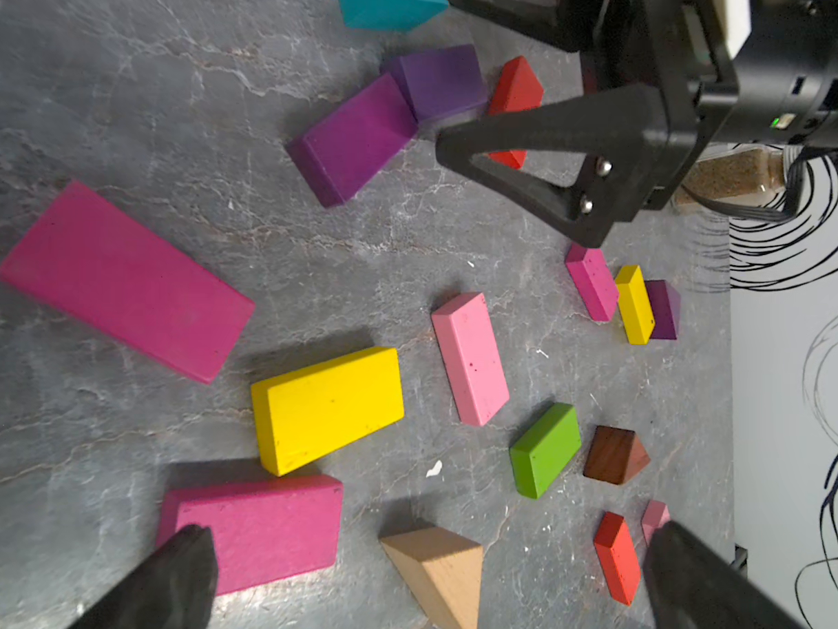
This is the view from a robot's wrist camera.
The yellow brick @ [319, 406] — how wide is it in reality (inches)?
1.3
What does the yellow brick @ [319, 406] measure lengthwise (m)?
0.061
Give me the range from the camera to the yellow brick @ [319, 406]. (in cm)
17.3
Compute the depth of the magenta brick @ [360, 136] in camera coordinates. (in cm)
19.2
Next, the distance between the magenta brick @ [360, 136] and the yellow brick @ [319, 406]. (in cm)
10.3
